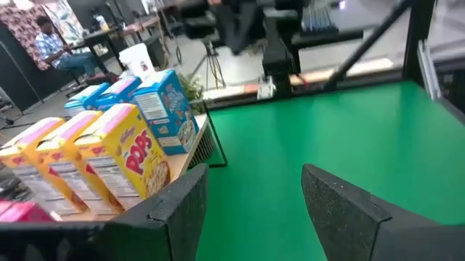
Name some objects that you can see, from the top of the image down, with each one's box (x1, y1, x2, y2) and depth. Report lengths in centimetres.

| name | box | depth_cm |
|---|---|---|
| black desk | [72, 28, 126, 73] | 382.9 |
| blue cereal box | [134, 70, 198, 155] | 32.9 |
| green potted plant | [178, 72, 214, 168] | 53.3 |
| blue cereal box | [95, 76, 141, 111] | 35.6 |
| blue cereal box | [65, 83, 110, 117] | 37.0 |
| yellow cereal box | [75, 104, 170, 210] | 25.8 |
| yellow cereal box | [37, 111, 124, 214] | 25.2 |
| wooden shelf | [52, 114, 209, 221] | 37.0 |
| yellow cereal box | [0, 117, 87, 215] | 27.0 |
| black wire basket | [188, 128, 214, 168] | 59.0 |
| red box | [0, 202, 55, 222] | 17.1 |

